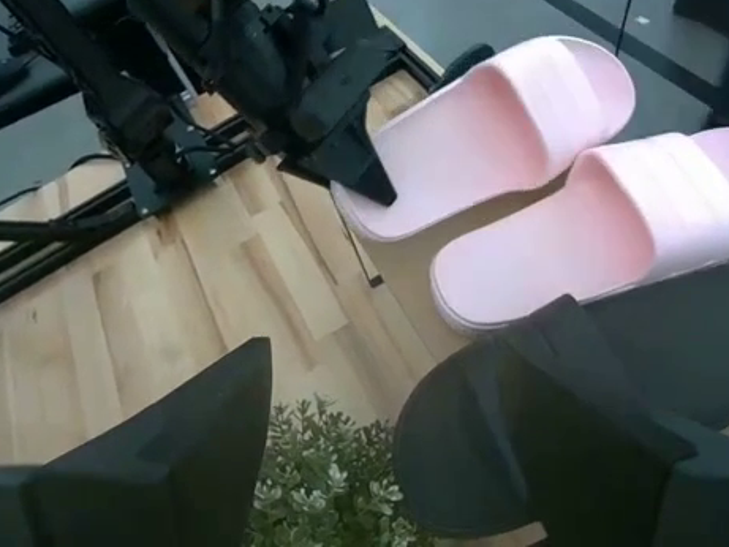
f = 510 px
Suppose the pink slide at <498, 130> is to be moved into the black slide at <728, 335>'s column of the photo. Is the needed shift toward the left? No
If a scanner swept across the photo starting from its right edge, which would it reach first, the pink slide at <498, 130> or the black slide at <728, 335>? The black slide
